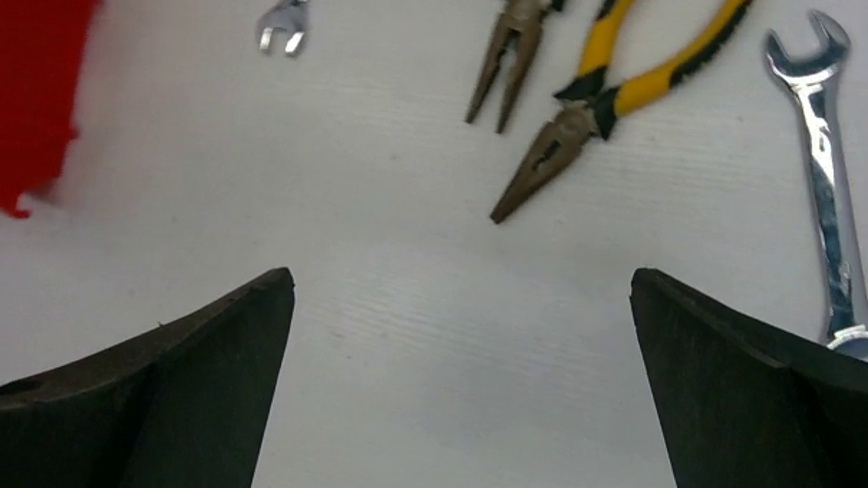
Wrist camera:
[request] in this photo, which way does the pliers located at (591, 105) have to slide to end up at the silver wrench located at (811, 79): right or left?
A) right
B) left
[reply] A
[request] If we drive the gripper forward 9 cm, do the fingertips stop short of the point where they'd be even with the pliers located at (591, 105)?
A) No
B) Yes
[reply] B
